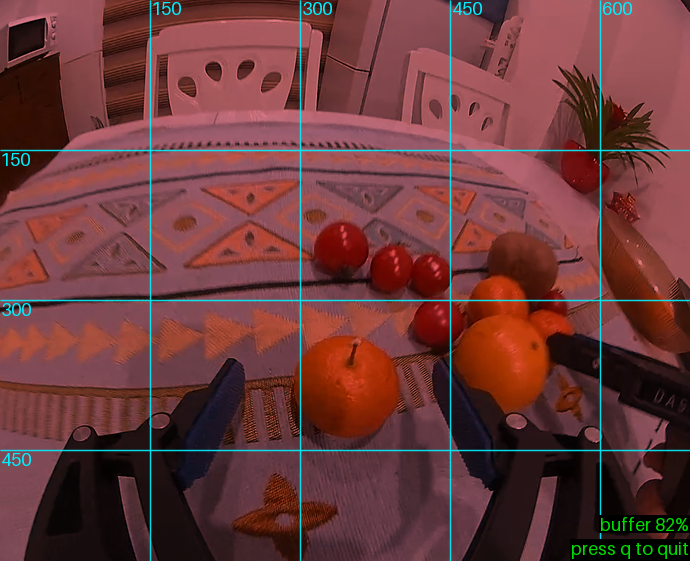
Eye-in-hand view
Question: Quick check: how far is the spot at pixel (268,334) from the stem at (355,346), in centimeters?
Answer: approx. 5.7 cm

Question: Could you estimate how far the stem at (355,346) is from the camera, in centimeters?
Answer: approx. 11.7 cm

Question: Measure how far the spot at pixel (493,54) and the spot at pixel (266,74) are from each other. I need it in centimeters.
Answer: approx. 71.4 cm

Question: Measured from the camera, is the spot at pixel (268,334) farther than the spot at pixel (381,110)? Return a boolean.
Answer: false

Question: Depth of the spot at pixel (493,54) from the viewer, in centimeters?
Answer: approx. 64.6 cm

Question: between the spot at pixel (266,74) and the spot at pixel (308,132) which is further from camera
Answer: the spot at pixel (266,74)

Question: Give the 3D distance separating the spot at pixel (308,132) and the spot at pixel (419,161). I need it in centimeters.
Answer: approx. 14.8 cm

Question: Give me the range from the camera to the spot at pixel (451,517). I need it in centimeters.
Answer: approx. 10.1 cm

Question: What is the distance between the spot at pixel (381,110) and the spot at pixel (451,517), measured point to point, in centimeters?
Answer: approx. 119.9 cm

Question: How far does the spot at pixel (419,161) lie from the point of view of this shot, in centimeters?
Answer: approx. 33.2 cm

